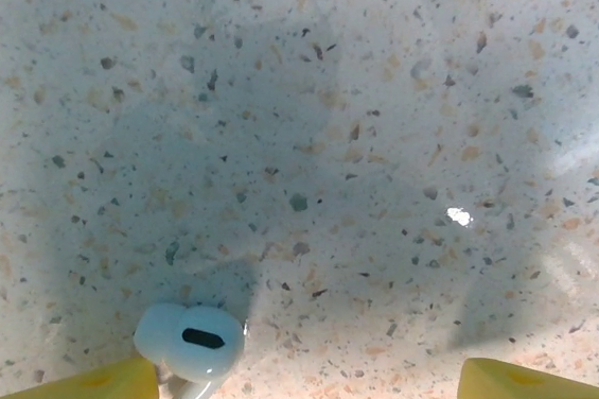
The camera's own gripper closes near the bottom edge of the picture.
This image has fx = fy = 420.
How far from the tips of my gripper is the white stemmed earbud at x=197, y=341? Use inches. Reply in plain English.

The white stemmed earbud at x=197, y=341 lies roughly 1.1 in from the fingertips.

